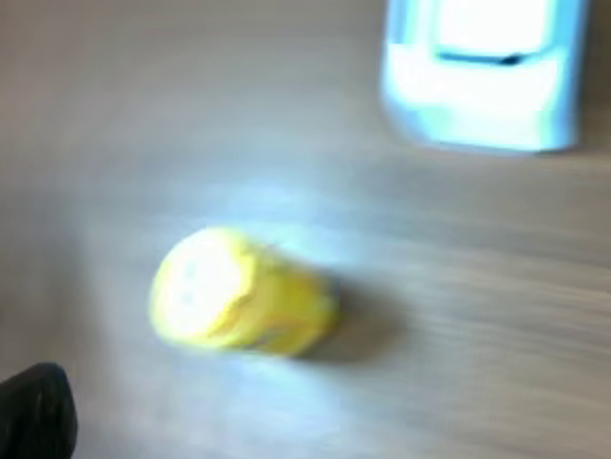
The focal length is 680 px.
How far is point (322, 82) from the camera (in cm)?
47.4
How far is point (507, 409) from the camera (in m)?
0.35
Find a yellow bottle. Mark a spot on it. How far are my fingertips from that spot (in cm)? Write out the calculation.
Where the fingertips would meet: pixel (398, 399), depth ≈ 9.5 cm
Yellow bottle: pixel (242, 299), depth ≈ 33.0 cm
Forward = object depth - fingertip depth = 33.0 - 9.5 = 23.5 cm
Right of the fingertips ≈ -7.7 cm
Down from the fingertips ≈ 3.8 cm
Total distance = √(forward² + right² + down²) = √(23.5² + (-7.7)² + 3.8²) = 25.0 cm
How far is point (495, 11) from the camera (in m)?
0.36
